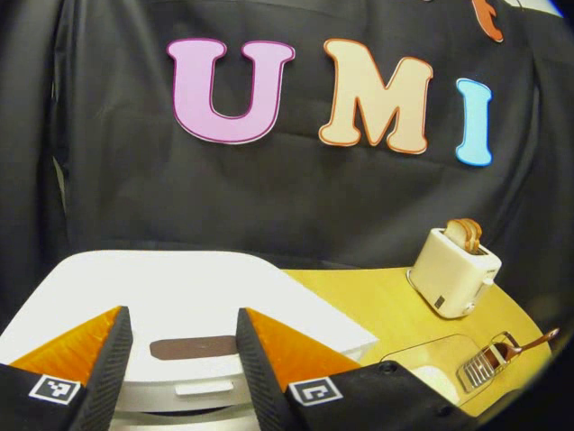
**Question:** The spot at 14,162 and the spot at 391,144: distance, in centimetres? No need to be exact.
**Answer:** Roughly 88 cm.

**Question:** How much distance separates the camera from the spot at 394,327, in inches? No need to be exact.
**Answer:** Approximately 20 in.

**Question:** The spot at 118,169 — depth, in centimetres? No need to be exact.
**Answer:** It's 57 cm away.

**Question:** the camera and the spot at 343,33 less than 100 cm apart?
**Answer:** yes

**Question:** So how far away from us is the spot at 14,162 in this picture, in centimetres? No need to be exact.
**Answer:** The depth is 37 cm.

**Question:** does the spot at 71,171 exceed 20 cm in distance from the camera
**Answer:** yes

